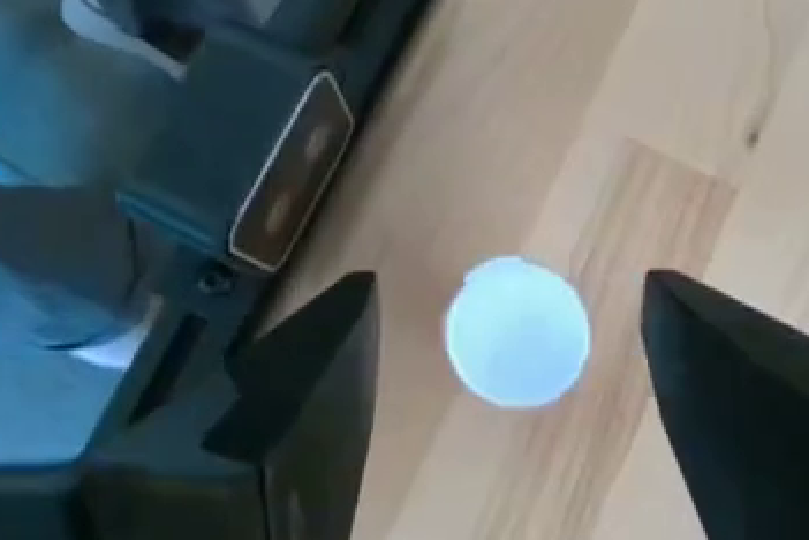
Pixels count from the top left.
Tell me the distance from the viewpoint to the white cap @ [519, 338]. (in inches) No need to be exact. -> 5 inches
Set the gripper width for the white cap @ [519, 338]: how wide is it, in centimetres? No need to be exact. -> 3 centimetres
